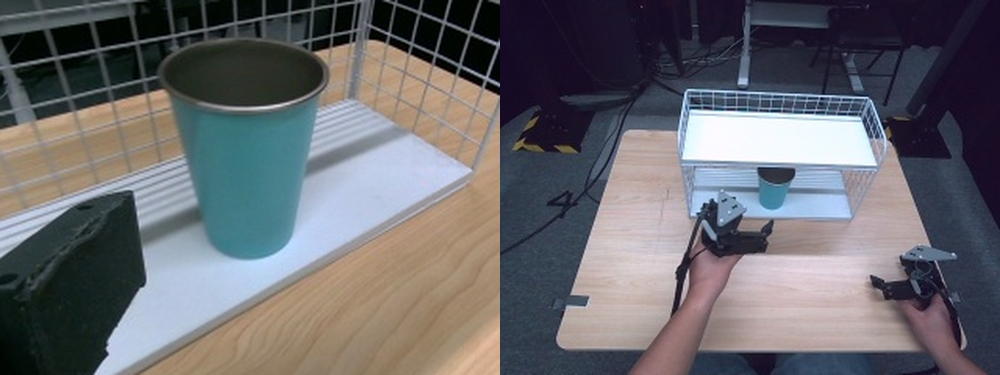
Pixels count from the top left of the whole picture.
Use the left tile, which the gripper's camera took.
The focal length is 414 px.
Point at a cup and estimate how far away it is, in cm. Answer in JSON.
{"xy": [244, 149], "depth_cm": 20.1}
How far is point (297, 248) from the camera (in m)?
0.278
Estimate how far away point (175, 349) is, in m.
0.230
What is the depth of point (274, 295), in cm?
26.4
